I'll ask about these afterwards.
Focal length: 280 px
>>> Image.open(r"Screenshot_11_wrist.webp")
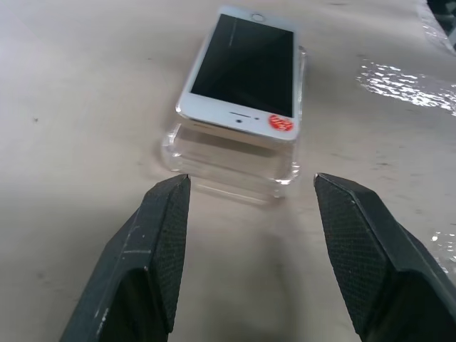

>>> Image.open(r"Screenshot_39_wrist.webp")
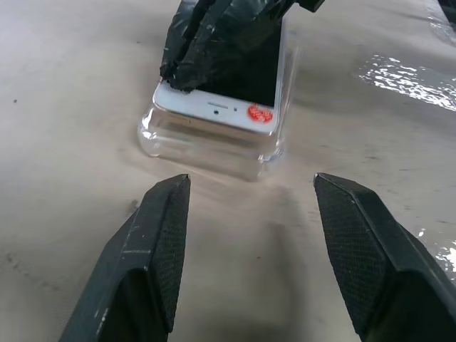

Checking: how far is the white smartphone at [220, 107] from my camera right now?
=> 12.0 centimetres
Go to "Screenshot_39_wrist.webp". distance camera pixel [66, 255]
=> 8.5 centimetres
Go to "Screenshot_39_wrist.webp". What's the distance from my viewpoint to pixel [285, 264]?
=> 9.6 centimetres
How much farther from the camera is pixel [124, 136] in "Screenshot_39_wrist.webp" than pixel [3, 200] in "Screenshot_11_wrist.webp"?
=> 2.2 centimetres
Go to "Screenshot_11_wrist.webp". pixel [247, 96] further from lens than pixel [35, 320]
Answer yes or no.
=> Yes
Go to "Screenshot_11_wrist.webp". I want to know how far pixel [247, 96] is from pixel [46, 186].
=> 9.1 centimetres
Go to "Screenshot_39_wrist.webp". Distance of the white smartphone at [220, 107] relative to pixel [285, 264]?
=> 6.8 centimetres
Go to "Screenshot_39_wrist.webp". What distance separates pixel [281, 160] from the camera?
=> 12.4 centimetres
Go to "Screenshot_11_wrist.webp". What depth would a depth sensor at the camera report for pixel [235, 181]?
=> 11.8 centimetres
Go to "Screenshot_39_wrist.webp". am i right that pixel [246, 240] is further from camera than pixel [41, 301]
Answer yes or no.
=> Yes
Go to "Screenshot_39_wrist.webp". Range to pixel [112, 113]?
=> 12.3 centimetres
